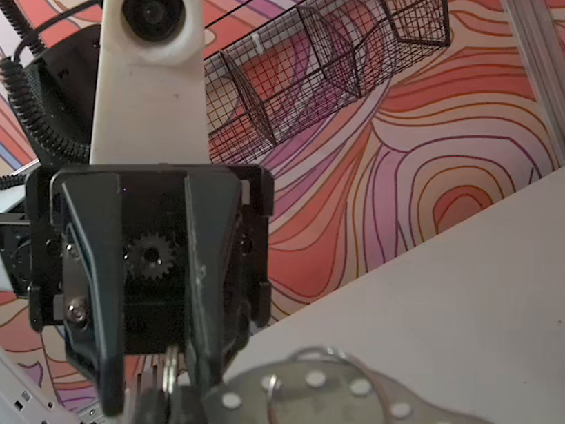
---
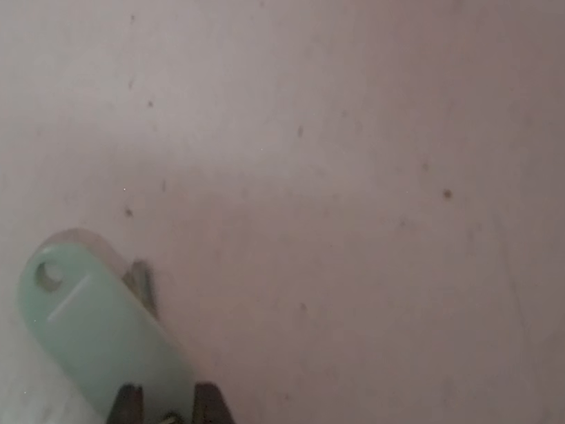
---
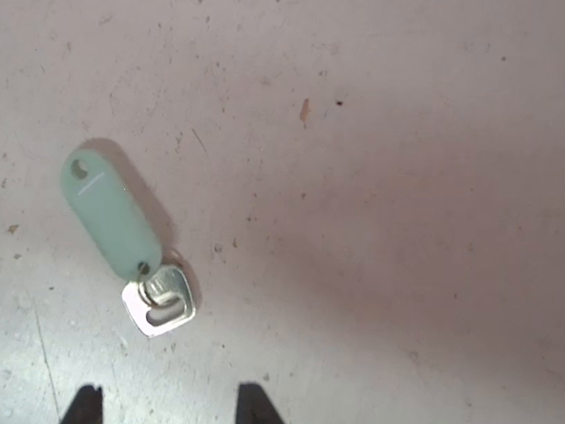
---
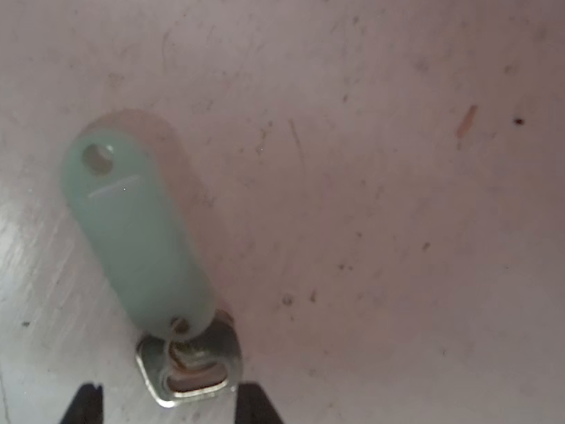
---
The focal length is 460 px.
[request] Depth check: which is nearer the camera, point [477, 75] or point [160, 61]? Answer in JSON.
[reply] {"answer": "point [160, 61]"}
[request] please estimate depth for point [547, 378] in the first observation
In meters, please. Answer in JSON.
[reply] {"answer_m": 0.536}
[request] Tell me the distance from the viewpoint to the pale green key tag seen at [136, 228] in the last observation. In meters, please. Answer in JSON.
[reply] {"answer_m": 0.101}
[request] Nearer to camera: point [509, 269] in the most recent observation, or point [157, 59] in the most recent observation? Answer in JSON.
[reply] {"answer": "point [157, 59] in the most recent observation"}
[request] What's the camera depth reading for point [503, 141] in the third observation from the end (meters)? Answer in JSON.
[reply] {"answer_m": 0.117}
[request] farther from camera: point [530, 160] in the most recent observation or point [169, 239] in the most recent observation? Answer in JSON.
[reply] {"answer": "point [530, 160] in the most recent observation"}
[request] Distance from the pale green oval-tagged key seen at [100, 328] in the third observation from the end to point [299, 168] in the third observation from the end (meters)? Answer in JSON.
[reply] {"answer_m": 0.055}
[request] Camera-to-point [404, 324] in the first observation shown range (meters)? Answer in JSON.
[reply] {"answer_m": 0.663}
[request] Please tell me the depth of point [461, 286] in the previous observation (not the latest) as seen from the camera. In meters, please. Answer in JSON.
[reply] {"answer_m": 0.186}
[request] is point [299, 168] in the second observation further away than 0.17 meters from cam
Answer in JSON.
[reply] {"answer": false}
